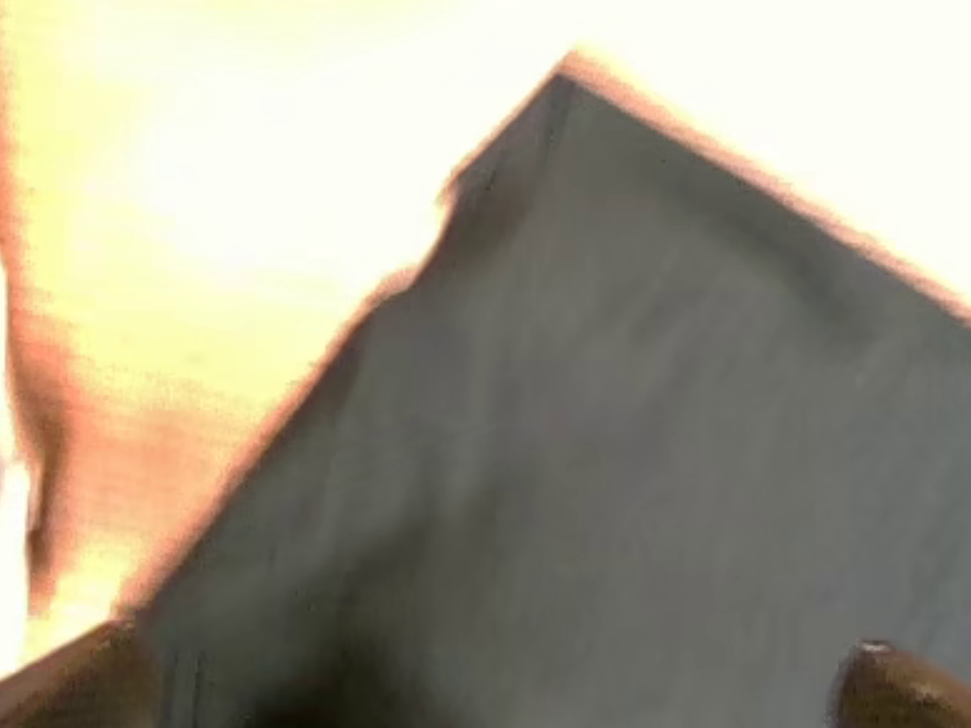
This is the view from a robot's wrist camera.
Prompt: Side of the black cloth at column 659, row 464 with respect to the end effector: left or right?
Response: Right

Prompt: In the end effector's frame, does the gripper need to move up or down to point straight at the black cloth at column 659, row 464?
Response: Down

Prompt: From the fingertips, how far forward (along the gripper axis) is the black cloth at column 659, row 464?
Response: ~13.9 cm

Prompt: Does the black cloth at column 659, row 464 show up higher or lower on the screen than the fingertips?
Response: Higher

